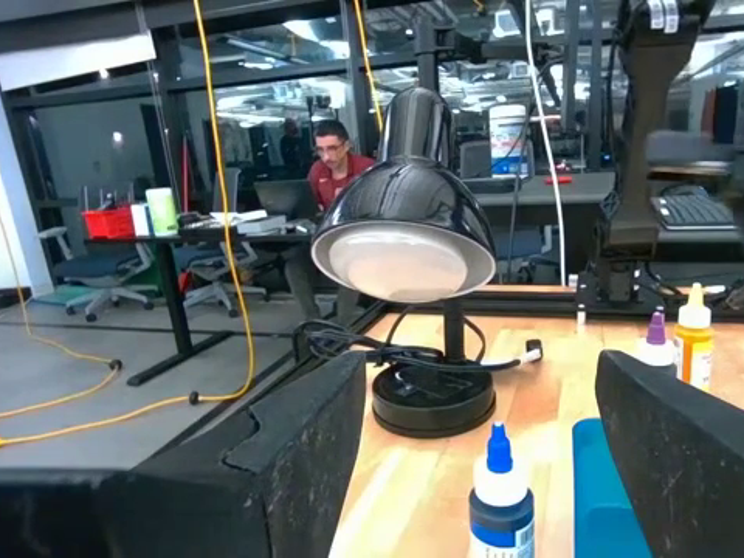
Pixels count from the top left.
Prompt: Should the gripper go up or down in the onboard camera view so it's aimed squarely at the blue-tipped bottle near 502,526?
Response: To be aimed dead at the blue-tipped bottle near 502,526, I should move in my camera view down.

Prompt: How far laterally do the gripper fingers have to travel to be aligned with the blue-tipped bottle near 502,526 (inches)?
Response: Relative to the jaws, the side-to-side position of the blue-tipped bottle near 502,526 is 0.9 inches to the right.

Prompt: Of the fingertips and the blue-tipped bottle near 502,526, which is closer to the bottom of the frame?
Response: The blue-tipped bottle near 502,526 is closer to the bottom edge than the fingertips.

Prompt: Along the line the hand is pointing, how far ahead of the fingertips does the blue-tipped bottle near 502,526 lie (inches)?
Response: The forward distance from the fingertips along the approach axis to the blue-tipped bottle near 502,526 is 4.0 inches.

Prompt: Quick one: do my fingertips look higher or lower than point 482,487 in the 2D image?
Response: In the 2D image, the fingertips appear higher than point 482,487.

